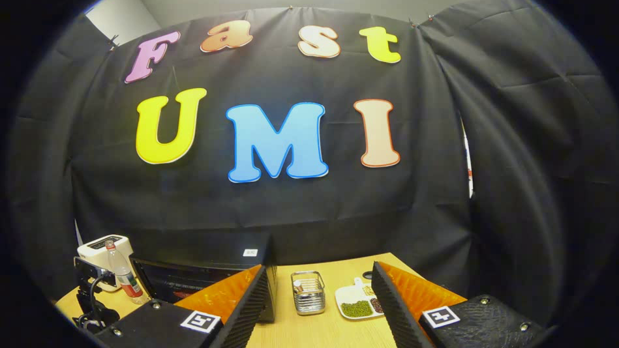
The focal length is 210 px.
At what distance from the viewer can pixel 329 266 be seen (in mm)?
614

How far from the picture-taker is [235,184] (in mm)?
646

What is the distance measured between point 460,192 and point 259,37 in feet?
3.609

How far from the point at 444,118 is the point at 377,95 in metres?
0.314

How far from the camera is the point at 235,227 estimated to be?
2.105ft

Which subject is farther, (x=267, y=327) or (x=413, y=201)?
(x=413, y=201)

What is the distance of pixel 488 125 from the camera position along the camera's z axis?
562mm

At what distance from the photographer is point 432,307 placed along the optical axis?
6.9 centimetres

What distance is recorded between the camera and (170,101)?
2.039 feet

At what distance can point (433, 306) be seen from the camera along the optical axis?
69 mm

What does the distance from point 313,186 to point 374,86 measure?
1.605 ft

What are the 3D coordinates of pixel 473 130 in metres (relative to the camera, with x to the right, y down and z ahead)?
(0.656, -0.205, 0.629)

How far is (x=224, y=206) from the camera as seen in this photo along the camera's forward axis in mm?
641

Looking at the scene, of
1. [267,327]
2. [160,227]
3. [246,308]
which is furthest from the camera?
[160,227]

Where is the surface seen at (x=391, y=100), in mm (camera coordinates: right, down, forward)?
(310, -322, 714)

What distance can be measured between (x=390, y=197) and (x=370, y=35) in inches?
32.80

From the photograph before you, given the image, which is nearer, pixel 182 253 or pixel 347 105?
pixel 182 253
